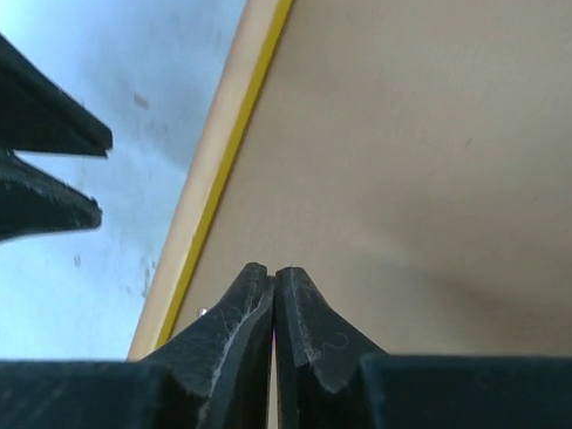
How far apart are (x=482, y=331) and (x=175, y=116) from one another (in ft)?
0.545

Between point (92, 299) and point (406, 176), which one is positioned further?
point (92, 299)

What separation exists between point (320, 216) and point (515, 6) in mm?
96

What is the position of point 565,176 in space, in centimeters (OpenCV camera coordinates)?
(8.6, -1.2, 15.5)

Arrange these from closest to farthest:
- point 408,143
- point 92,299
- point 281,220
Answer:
point 408,143 < point 281,220 < point 92,299

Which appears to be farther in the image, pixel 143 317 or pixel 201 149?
pixel 143 317

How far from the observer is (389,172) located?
18.1 cm

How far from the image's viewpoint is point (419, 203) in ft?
0.580

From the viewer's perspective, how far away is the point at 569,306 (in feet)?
0.521

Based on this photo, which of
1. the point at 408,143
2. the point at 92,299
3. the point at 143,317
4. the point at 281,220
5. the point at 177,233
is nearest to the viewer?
the point at 408,143

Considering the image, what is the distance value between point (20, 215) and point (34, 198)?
1.1 centimetres

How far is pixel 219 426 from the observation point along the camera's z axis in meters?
0.062

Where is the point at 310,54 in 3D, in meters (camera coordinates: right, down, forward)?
(0.009, -0.062, 0.195)

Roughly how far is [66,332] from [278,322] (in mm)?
258

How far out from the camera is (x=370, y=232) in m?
0.185

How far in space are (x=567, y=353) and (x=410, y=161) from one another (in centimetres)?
7.9

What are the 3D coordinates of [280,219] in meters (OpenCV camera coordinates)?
(-0.002, 0.002, 0.206)

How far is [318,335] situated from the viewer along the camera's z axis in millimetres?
90

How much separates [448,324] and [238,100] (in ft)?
0.379

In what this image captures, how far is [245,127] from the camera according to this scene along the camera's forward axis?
8.32 inches

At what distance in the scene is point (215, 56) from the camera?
9.01 inches

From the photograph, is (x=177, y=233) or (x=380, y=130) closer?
(x=380, y=130)

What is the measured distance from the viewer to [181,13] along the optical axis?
0.237 m
